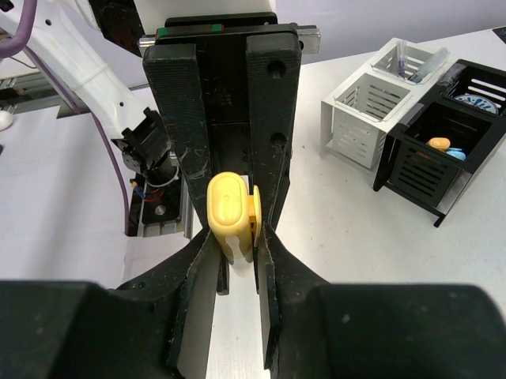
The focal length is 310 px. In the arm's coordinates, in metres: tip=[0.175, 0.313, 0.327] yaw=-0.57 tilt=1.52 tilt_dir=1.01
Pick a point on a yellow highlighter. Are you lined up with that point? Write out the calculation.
Yellow highlighter: at (234, 211)
Spot straight below the gripper: (285, 348)
Offset right in the picture ≈ 0.007 m (measured parallel to the ground, though from here the point appears left of the landing spot)
Offset up in the picture ≈ -0.019 m (measured parallel to the ground, though from here the point appears above the landing spot)
Picture right, in the arm's axes = (cos(yaw), sin(yaw)) = (cos(-0.57), sin(-0.57)) = (0.842, -0.540)
Picture up, in the arm's axes = (-sin(yaw), cos(yaw)) = (0.540, 0.842)
Move = offset right * picture right + offset up * picture up = 0.007 * (0.842, -0.540) + (-0.019) * (0.540, 0.842) = (-0.004, -0.020) m
Target = tip + move = (0.175, 0.313) + (-0.004, -0.020) = (0.171, 0.293) m
Distance to move = sqrt((-0.004)^2 + (-0.020)^2) = 0.02040 m
Lined up (within 0.02 m)? 0.02040 >= 0.02, so no
